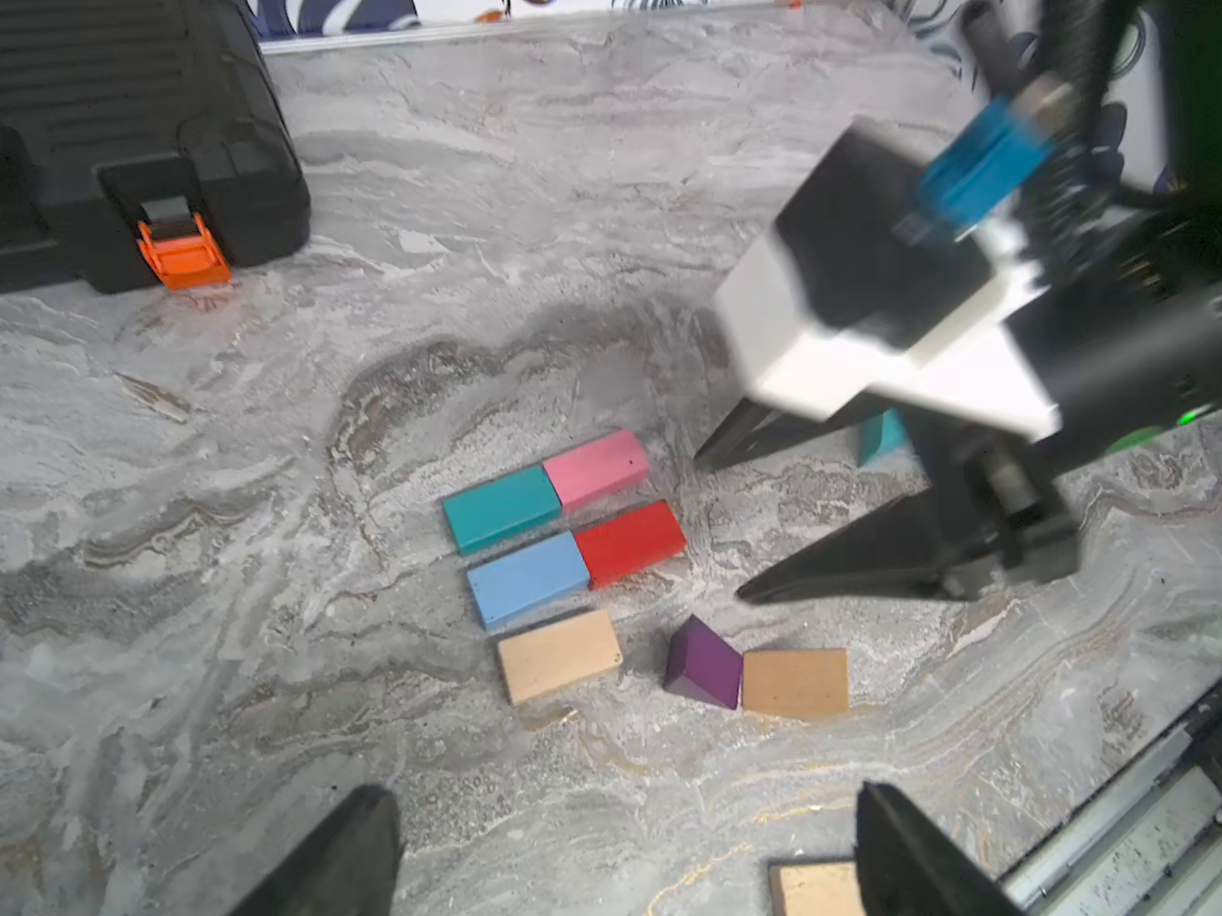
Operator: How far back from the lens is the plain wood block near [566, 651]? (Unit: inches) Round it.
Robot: 12
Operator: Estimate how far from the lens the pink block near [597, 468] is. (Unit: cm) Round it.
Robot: 36
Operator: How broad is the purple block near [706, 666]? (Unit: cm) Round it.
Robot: 4
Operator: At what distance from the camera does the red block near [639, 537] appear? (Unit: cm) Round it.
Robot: 35
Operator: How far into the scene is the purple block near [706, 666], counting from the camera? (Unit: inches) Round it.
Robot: 12
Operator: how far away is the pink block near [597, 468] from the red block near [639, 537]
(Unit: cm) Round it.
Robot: 5
